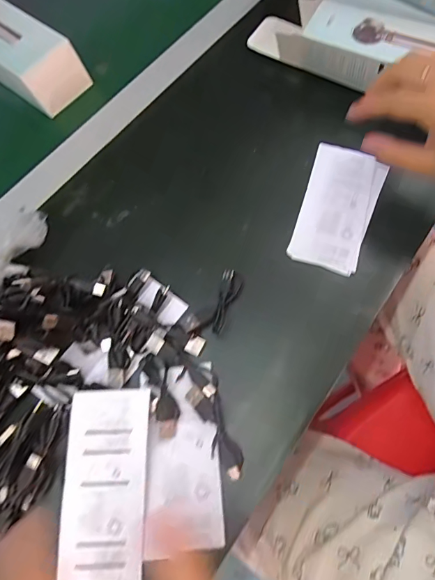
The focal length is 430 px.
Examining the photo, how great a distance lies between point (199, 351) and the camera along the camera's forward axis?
13.85 inches

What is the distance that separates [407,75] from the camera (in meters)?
0.271

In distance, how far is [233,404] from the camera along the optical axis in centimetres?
34.7

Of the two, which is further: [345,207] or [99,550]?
[345,207]

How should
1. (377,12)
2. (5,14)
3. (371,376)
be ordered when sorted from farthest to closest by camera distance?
(371,376) > (5,14) > (377,12)

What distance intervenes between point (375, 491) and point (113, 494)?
0.291 metres

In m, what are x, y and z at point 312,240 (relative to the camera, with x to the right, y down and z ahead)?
(0.085, -0.044, 0.363)

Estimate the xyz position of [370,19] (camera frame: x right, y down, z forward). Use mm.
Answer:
(145, -257, 359)

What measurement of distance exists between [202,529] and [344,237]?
24.3 cm

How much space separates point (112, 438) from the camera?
33.4 centimetres

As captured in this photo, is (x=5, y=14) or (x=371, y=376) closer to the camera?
(x=5, y=14)

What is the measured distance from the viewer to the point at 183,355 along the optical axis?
0.351 meters

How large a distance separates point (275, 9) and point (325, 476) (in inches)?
21.80

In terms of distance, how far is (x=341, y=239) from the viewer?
363mm

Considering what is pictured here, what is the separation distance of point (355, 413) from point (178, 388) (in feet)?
1.314

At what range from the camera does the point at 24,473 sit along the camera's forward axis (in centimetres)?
33.6

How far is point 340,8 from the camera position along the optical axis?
1.213 ft

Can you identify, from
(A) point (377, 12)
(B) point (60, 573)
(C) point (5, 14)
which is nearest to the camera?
(B) point (60, 573)

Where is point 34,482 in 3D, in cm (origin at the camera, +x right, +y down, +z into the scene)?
(-11.9, 12.6, 33.3)

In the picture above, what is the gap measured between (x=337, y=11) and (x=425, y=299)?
330 mm

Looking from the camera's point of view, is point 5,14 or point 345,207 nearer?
point 345,207

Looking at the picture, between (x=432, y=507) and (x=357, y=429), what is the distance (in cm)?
23.5

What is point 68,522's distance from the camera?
32.9 cm
